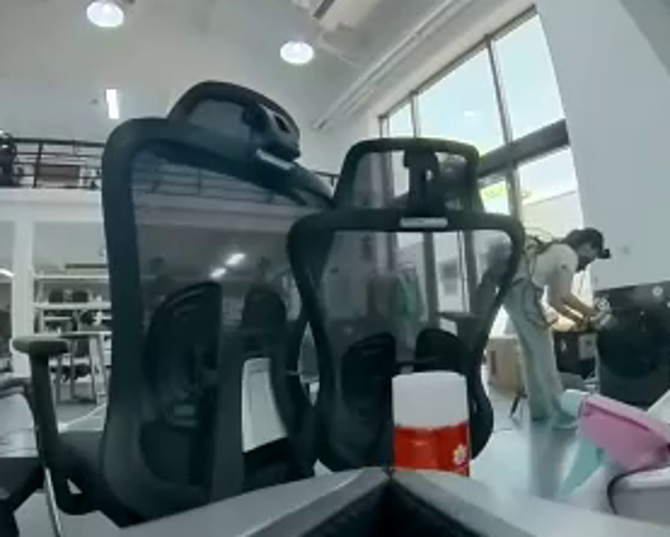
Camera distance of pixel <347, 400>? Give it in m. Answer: 0.849 m
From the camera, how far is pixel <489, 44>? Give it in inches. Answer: 146.8 in
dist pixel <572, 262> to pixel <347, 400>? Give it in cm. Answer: 182.8 cm
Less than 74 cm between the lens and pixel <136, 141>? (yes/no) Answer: yes
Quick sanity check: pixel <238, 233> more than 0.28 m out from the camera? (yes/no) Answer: yes
